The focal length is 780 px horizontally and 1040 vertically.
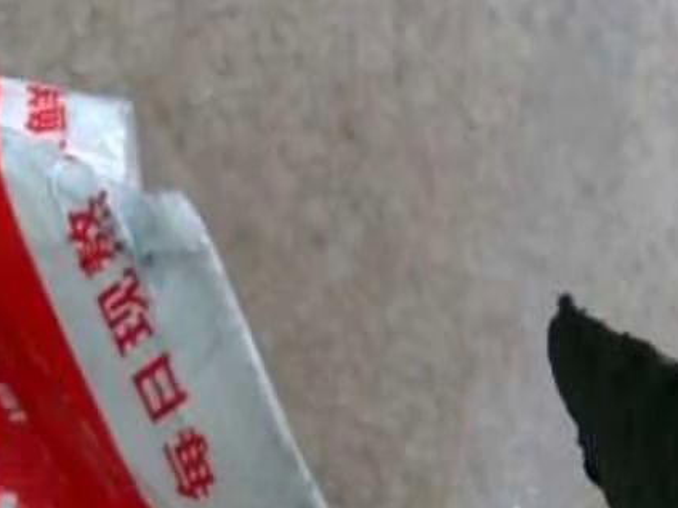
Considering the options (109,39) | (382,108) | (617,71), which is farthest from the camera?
(617,71)

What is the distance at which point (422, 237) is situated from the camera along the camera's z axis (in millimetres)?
212

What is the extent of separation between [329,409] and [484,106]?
0.316 ft

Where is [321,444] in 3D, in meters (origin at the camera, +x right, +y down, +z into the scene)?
(-0.004, 0.032, 0.175)

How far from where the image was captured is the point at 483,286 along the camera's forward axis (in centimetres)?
22.4

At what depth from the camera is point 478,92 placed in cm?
24.2

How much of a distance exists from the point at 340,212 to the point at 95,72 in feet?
0.215

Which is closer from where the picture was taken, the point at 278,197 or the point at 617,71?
the point at 278,197

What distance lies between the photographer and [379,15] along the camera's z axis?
22.1cm

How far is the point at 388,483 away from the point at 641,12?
19.4 centimetres

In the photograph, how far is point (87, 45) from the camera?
15.7 centimetres

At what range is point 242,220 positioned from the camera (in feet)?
0.572

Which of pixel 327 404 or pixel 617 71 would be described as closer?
pixel 327 404

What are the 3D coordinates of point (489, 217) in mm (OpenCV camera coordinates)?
(40, -7, 233)

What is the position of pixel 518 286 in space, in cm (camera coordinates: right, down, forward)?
(4.9, 0.7, 23.4)

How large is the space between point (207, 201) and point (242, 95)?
2.3 cm

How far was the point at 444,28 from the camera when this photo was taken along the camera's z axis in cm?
23.8

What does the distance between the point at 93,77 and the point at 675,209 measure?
0.220 meters

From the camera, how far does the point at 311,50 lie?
7.89 inches

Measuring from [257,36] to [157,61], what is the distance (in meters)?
0.030

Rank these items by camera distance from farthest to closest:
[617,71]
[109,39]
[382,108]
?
[617,71] → [382,108] → [109,39]

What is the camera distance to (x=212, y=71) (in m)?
0.178
